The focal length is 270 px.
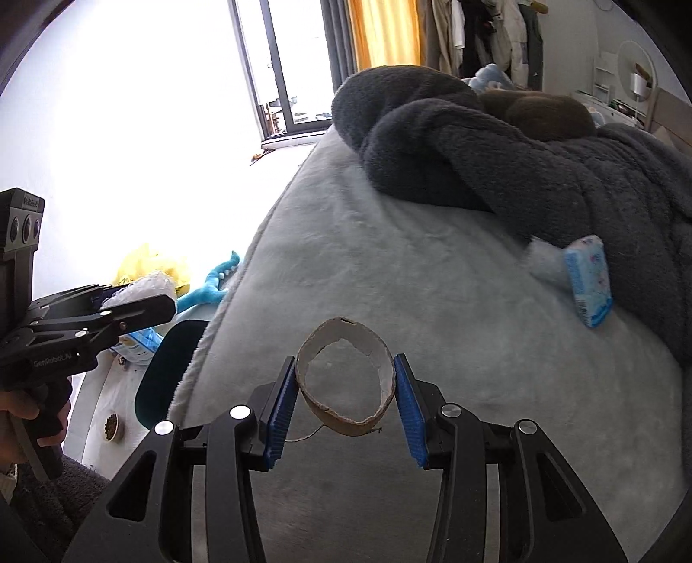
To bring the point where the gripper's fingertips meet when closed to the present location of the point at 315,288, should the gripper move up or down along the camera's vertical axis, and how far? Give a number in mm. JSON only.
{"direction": "up", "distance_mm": 39}

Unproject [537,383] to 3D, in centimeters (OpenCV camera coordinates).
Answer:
(12.8, 6.0, 13.5)

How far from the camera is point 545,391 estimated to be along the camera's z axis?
0.13 metres

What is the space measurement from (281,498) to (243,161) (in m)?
2.09

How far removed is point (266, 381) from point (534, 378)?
17.7 centimetres

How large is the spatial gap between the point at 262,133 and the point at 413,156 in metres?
2.25

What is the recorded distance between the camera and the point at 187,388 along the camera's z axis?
0.543ft

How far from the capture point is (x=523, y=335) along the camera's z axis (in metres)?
0.16

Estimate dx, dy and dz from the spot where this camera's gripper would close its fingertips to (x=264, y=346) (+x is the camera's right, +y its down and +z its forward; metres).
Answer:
(-0.058, 0.001, 0.048)

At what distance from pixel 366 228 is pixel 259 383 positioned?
0.575ft

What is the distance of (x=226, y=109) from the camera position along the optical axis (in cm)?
140.7

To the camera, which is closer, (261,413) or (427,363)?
(261,413)

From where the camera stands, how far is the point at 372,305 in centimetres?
19.3

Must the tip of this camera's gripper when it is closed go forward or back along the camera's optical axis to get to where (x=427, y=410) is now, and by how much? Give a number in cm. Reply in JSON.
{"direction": "back", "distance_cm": 5.2}

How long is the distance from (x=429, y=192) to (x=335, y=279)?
17.3 centimetres

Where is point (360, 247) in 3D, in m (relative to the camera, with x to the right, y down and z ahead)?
(0.014, -0.040, 0.239)

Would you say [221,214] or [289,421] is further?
[221,214]

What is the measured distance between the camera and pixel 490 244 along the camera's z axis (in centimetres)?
24.3

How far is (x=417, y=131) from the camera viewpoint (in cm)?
23.4

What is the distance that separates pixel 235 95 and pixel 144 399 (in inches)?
81.88

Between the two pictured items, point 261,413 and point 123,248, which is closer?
point 261,413

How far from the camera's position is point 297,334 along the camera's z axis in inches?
7.11

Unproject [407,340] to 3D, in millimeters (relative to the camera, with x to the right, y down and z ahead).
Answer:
(41, 31, 170)

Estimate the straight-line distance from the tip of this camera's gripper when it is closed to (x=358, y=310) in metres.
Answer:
0.07

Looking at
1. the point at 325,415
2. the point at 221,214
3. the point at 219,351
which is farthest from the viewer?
the point at 221,214

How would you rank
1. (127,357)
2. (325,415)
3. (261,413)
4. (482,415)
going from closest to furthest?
(261,413)
(325,415)
(482,415)
(127,357)

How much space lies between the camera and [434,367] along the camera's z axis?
154 mm
